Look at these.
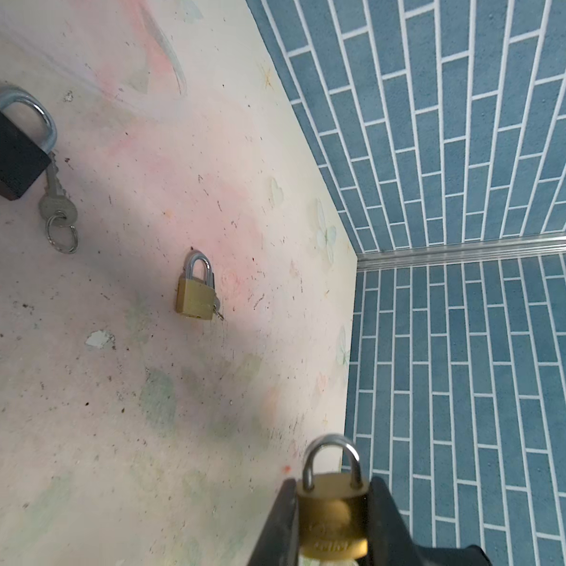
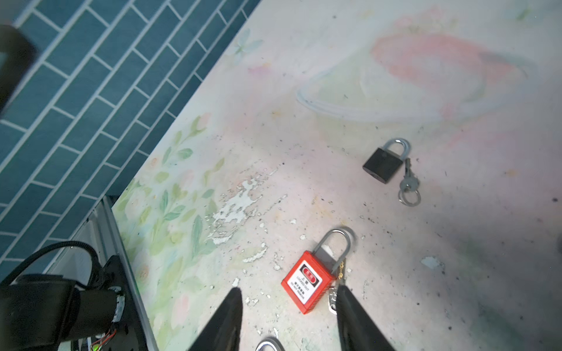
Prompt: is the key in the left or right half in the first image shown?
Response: left

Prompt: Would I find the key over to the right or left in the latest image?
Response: right

